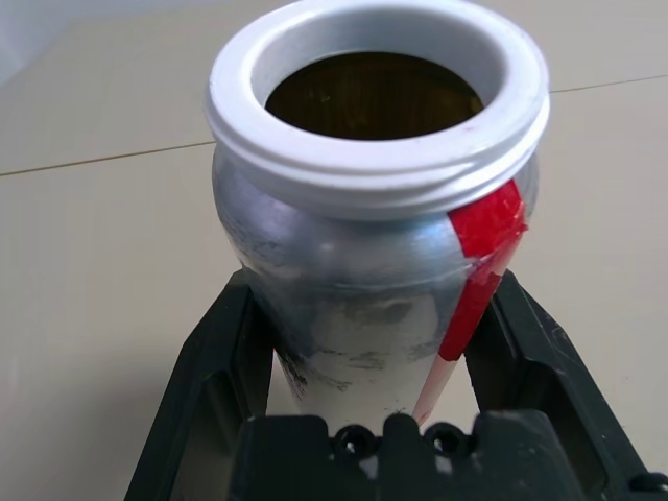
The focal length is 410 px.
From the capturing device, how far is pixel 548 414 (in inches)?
2.90

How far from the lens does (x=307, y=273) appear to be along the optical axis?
0.207 feet

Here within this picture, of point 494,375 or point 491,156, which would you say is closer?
point 491,156

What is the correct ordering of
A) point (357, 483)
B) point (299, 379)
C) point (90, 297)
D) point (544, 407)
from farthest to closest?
point (90, 297) → point (299, 379) → point (544, 407) → point (357, 483)

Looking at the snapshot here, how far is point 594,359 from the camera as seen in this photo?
198 millimetres

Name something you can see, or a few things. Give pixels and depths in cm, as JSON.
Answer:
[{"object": "bottle", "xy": [366, 261], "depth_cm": 6.0}]

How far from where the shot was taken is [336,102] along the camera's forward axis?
86 mm

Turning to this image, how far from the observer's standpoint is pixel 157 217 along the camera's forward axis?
28.7 centimetres

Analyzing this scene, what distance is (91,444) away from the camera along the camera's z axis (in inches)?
6.87

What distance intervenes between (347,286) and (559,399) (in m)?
0.043

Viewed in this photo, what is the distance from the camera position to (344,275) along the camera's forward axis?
0.061 meters

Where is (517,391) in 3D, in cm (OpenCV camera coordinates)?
(3.5, 2.7, 7.9)

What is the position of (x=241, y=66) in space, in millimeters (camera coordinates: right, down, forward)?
(-15, -30, 65)

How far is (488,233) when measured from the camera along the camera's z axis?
62 mm

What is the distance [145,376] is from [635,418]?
0.223 metres

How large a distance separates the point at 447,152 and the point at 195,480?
0.216ft

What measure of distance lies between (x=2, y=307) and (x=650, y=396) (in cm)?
33.6

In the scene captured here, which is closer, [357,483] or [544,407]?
[357,483]
